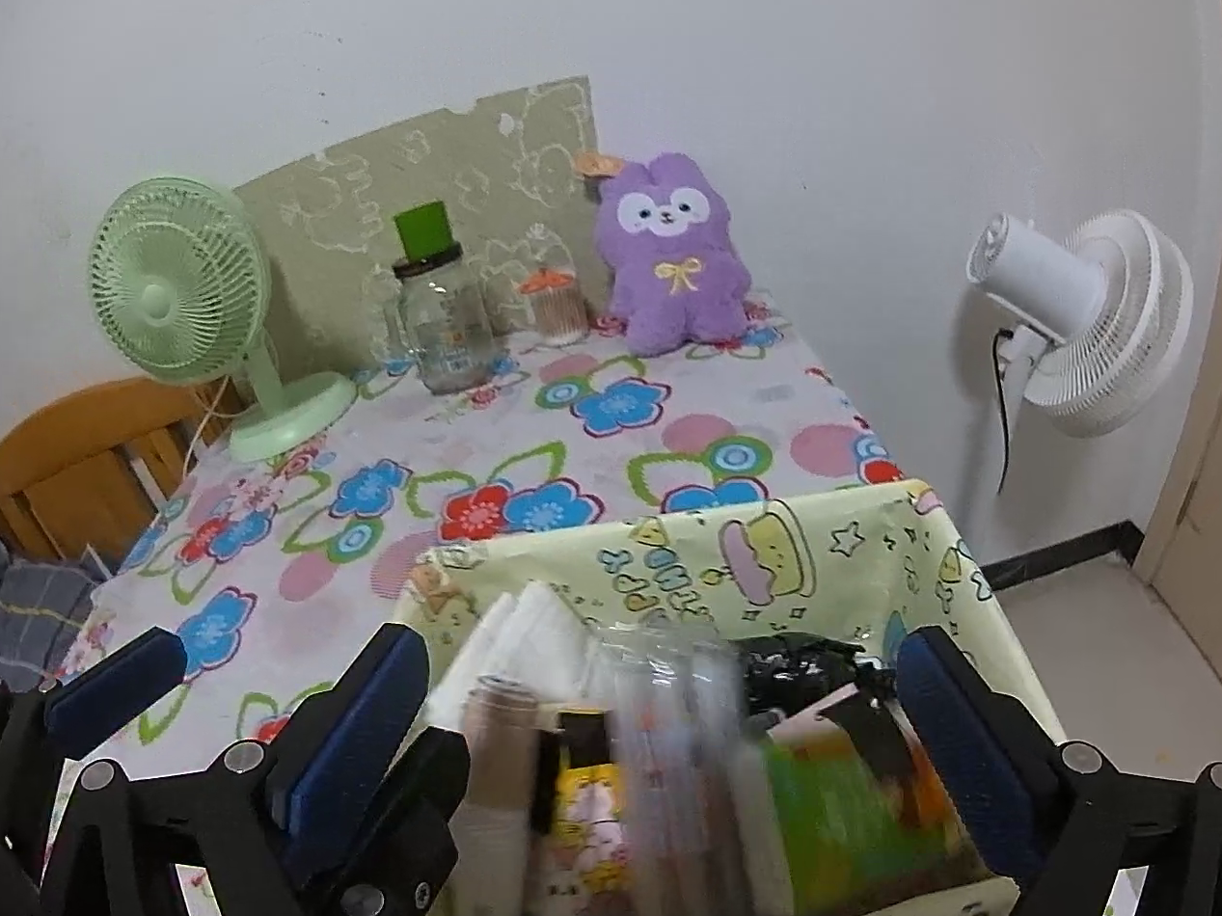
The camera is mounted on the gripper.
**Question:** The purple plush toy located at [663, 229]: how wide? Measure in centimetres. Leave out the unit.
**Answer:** 12.2

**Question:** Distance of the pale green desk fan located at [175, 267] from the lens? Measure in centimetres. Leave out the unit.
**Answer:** 37.1

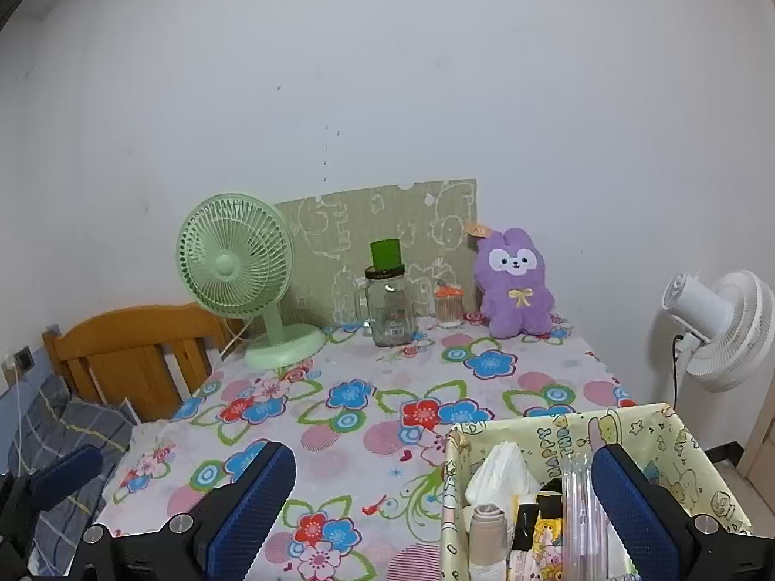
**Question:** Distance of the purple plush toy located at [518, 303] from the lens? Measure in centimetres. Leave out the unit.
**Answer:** 62.1

